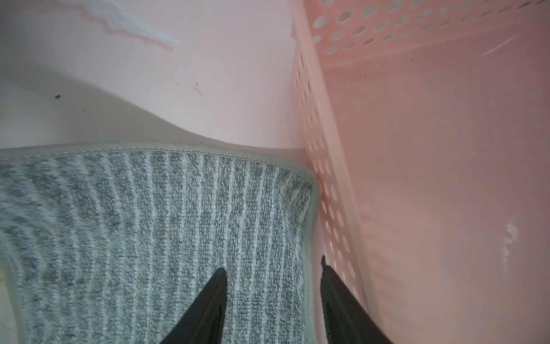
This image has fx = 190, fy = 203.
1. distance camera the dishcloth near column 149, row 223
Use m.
0.149
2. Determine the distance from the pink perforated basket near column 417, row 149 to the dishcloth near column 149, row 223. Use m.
0.226
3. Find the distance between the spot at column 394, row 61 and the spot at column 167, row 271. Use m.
0.245
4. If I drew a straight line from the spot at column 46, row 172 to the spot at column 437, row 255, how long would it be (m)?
0.316
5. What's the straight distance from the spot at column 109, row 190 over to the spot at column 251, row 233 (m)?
0.112
